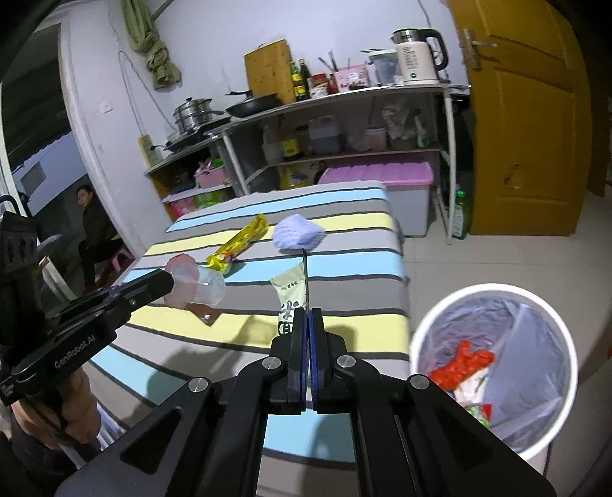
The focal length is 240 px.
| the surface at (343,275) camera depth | 0.289 meters |
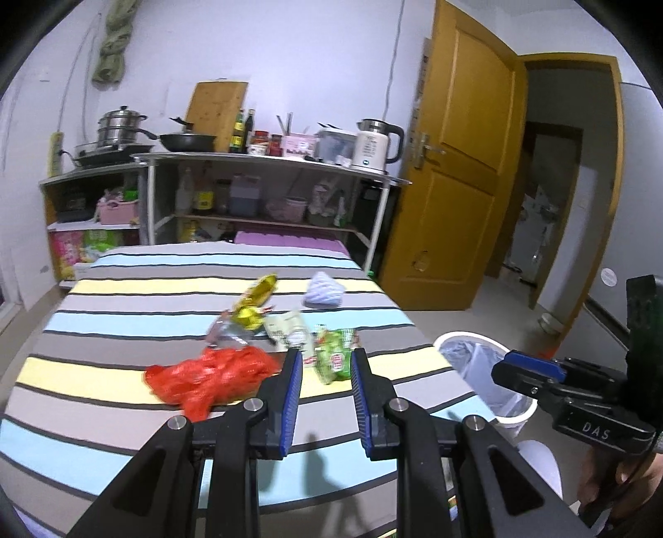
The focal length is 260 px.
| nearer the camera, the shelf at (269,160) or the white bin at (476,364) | the white bin |
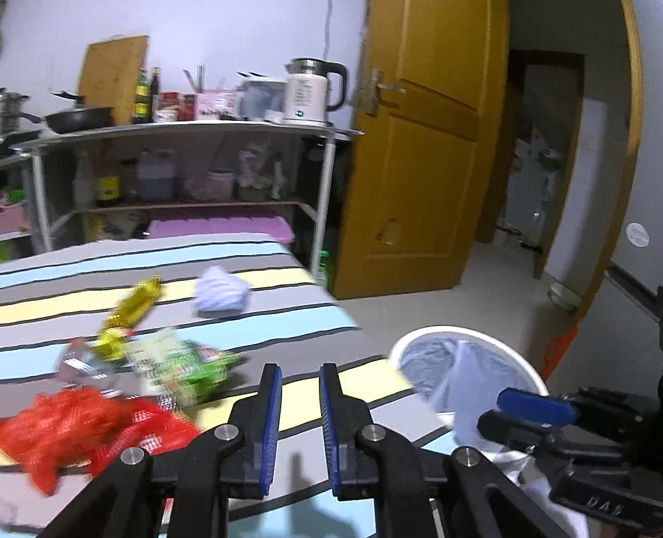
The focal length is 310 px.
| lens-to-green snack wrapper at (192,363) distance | 0.199 meters |
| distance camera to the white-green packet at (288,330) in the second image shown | 0.314 meters |
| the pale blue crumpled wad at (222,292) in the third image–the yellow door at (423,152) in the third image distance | 1.168 meters |
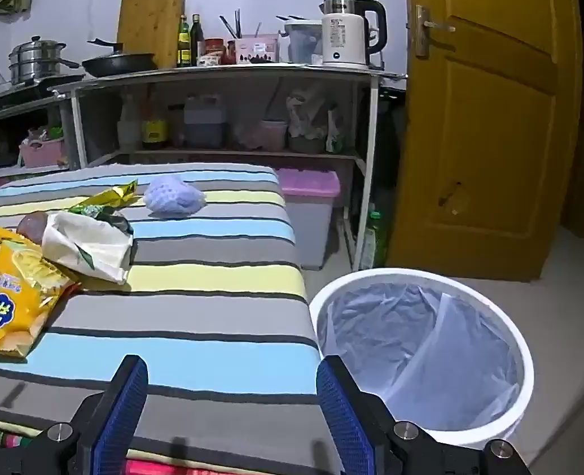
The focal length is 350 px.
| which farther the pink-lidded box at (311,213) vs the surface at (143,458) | the pink-lidded box at (311,213) |
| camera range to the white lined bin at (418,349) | 0.420 meters |
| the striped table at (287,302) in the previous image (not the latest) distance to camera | 0.370 meters |
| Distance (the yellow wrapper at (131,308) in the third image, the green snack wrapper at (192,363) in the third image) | 0.138 meters |
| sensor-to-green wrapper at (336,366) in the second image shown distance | 0.259 meters |
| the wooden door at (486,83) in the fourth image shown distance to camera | 1.003 meters |
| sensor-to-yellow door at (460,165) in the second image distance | 1.099 meters |
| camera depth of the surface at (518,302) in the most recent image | 1.205 meters |
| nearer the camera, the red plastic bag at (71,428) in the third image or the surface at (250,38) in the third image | the red plastic bag at (71,428) in the third image |
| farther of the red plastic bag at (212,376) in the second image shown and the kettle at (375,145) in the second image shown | the kettle |
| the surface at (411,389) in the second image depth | 0.273 meters |
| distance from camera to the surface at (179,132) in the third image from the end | 0.811 meters |
